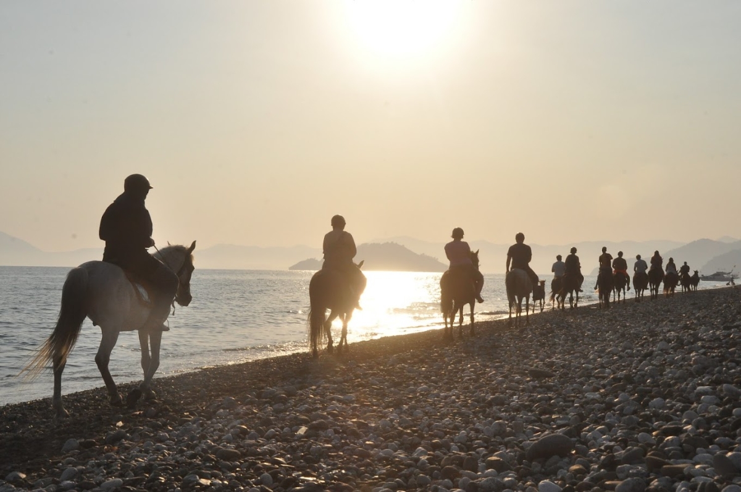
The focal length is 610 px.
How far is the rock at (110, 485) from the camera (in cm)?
533.6
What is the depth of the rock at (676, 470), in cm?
473.4
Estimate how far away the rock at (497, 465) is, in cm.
554.7
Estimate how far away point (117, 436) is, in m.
7.020
